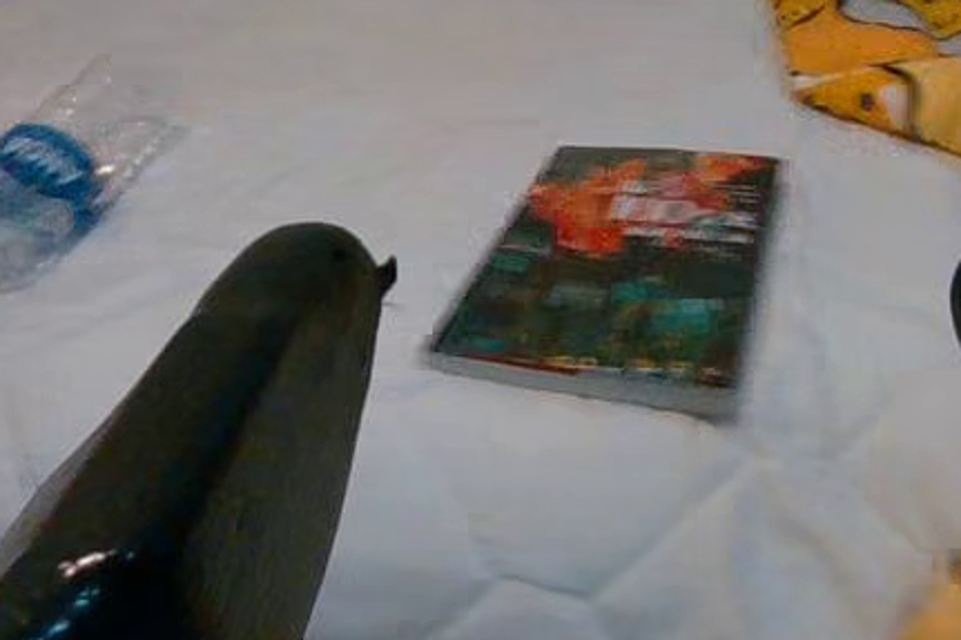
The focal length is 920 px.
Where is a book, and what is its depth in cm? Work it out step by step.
Position in the image: (616, 273)
Edge pixels: (496, 241), (757, 293)
Size in the image = sqrt((757 - 496)^2 + (293 - 241)^2) = 266 px
True size: about 13.9 cm
Distance = focal length * true size / size in the image = 920 * 13.9 / 266 = 48.1 cm
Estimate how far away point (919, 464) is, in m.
0.354
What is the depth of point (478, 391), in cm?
38.9
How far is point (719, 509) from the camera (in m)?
0.348
